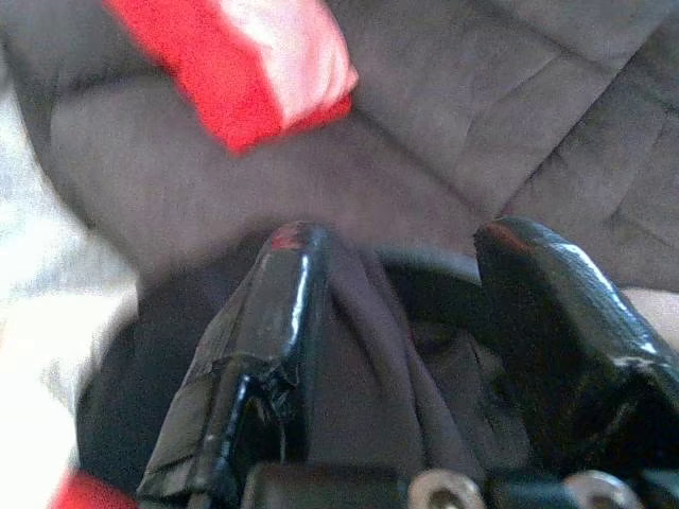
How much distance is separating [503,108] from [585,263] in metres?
0.839

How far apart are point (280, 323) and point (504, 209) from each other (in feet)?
2.855

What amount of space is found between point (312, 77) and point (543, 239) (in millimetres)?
817

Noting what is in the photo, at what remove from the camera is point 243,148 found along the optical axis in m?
0.738

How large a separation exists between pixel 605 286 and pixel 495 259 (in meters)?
0.025

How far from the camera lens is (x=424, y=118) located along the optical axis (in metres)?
0.859

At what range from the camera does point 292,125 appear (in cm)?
79.6

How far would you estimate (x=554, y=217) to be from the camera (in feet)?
2.659

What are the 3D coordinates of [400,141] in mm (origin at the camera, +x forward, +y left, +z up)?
(888, -125, 222)

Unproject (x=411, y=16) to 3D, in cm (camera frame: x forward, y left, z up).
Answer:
(84.8, -14.1, 46.3)

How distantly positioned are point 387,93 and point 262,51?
0.267 meters

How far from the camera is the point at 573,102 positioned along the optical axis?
79.0cm

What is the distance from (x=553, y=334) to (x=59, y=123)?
887 millimetres

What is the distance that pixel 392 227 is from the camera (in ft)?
2.449

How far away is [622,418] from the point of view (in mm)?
60

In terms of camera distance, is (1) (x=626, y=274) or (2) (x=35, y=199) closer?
(1) (x=626, y=274)

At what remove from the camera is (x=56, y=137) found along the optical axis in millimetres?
746

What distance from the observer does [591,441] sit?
63 mm

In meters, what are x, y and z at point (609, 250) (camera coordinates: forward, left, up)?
(0.776, -0.491, -0.004)

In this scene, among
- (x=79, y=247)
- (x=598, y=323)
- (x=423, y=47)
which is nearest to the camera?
(x=598, y=323)

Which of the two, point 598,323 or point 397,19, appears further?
point 397,19

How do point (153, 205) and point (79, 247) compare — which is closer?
point (153, 205)

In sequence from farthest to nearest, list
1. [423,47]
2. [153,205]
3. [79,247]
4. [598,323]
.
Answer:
[79,247], [423,47], [153,205], [598,323]
